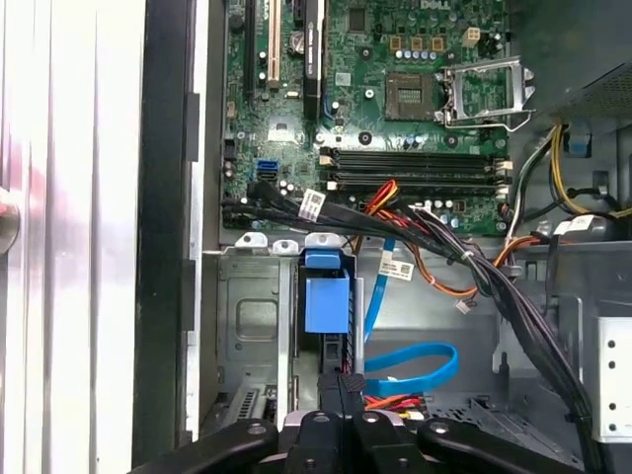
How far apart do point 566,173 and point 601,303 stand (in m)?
0.165

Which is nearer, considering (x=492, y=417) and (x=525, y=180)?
(x=492, y=417)

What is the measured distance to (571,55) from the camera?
0.272m

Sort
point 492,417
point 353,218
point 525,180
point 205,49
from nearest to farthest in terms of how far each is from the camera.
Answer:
point 205,49 < point 353,218 < point 492,417 < point 525,180

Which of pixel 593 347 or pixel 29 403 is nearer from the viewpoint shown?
pixel 593 347

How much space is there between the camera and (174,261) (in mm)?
170

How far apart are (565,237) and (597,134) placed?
0.158 metres

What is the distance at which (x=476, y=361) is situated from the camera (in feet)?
1.138

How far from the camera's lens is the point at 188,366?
175mm

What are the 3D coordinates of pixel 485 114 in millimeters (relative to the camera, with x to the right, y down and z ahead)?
(142, -105, 321)

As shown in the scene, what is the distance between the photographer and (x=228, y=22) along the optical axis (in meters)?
0.334

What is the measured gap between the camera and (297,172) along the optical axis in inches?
13.03

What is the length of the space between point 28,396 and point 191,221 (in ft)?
0.942

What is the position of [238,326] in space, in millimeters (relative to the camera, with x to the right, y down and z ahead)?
(-65, 73, 338)

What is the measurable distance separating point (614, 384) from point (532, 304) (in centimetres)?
7.3

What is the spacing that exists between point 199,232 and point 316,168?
0.173 meters

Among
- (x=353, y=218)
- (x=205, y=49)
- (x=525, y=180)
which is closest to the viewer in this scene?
(x=205, y=49)

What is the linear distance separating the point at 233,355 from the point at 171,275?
18.7 centimetres

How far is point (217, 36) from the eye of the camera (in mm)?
304

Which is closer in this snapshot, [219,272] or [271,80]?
[271,80]

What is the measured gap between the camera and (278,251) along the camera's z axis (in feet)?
0.614

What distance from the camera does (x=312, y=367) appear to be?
19.2 cm

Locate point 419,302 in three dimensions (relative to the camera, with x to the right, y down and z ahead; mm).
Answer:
(93, 54, 347)
